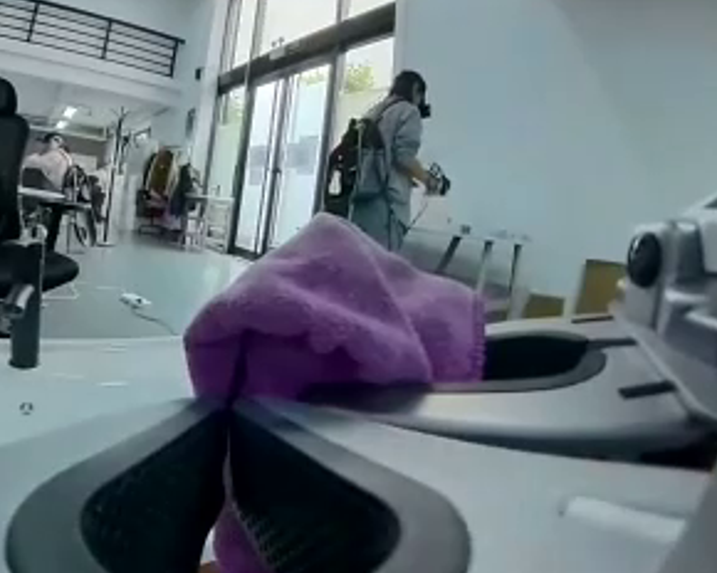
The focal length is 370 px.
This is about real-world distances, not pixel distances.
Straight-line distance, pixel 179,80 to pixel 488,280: 211.5 inches.
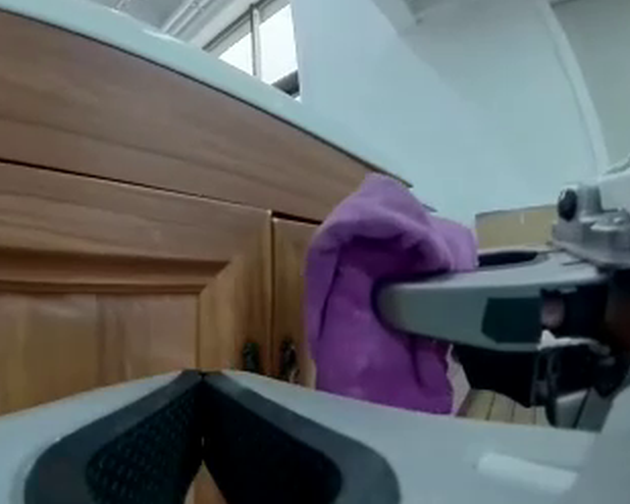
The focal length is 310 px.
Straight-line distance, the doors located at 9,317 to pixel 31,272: 0.8 inches.
